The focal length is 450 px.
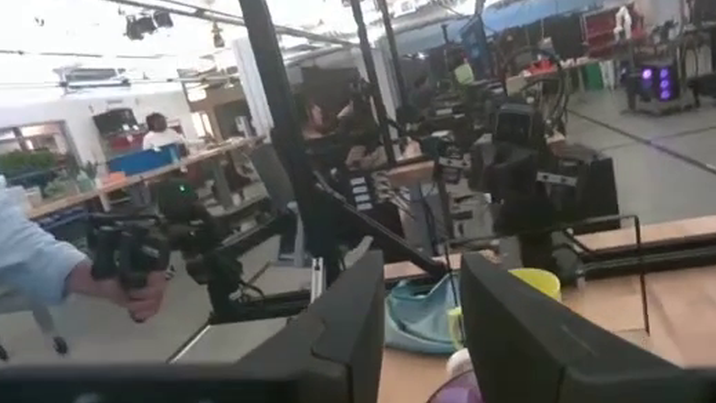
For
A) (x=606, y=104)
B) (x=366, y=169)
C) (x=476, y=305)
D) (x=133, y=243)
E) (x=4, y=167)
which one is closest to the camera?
(x=476, y=305)

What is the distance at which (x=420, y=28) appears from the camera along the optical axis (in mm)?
4086

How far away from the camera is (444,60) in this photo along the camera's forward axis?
416.8 centimetres

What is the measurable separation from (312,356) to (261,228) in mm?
942

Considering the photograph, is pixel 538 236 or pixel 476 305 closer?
pixel 476 305

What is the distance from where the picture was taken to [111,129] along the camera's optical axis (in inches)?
159.11

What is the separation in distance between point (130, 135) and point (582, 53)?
432.6cm

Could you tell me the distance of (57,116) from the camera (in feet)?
12.479

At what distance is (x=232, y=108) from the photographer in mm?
4436

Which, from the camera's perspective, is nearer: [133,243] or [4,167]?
[133,243]

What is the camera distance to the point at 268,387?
0.038 metres

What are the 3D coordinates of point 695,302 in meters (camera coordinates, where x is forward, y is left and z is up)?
(0.567, -0.445, -0.134)

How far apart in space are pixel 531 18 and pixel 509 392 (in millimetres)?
4822

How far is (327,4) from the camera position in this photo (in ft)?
13.883

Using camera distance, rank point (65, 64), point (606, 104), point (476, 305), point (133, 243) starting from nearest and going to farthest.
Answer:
point (476, 305), point (133, 243), point (65, 64), point (606, 104)

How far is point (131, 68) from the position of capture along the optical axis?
162.71 inches

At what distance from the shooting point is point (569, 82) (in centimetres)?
437.8

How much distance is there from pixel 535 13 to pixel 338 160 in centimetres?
314.0

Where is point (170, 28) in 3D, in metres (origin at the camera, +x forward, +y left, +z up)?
(4.191, 1.714, 1.584)

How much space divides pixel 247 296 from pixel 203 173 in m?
3.308

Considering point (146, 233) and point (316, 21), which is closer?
point (146, 233)

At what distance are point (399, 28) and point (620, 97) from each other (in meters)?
2.315

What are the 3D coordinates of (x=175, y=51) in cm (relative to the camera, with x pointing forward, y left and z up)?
(428.1, 170.0, 139.9)
